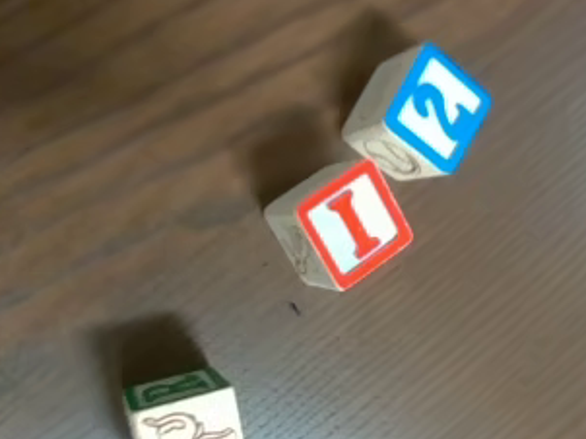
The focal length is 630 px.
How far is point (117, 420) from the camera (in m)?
0.201
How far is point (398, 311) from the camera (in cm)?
23.1
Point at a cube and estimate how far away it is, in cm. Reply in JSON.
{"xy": [181, 406], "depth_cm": 17.6}
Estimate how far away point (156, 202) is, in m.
0.196
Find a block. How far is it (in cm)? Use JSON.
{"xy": [422, 107], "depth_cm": 19.0}
